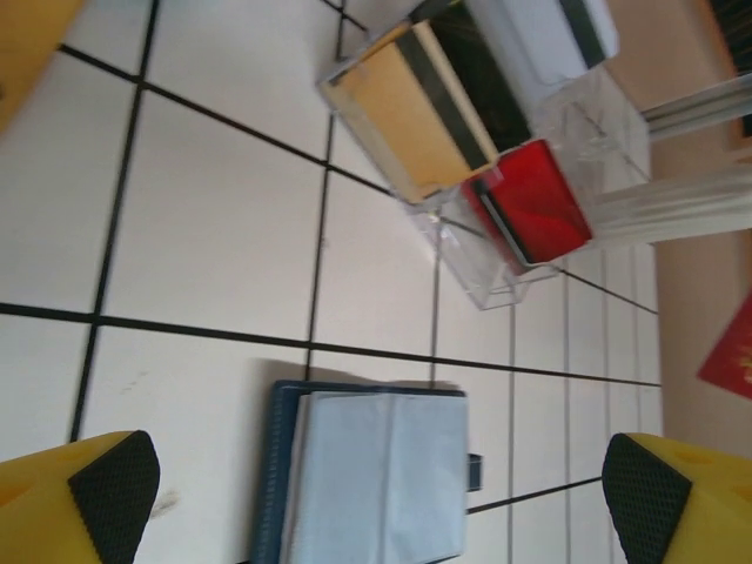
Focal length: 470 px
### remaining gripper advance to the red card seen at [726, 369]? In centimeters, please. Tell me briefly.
About 11.1 centimeters.

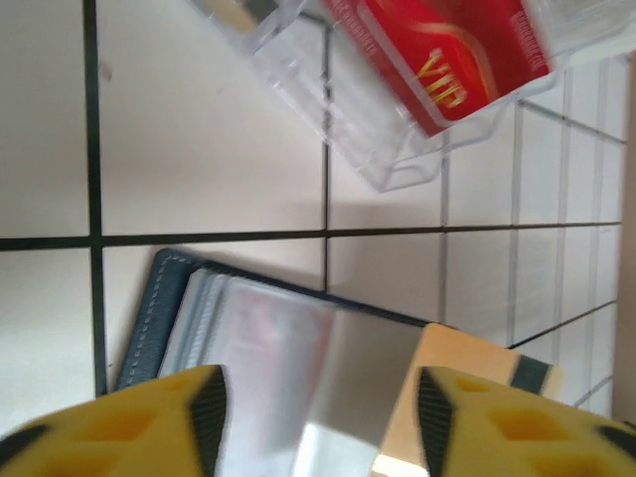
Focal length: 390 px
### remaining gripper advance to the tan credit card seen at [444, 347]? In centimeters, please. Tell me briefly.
About 4.5 centimeters.

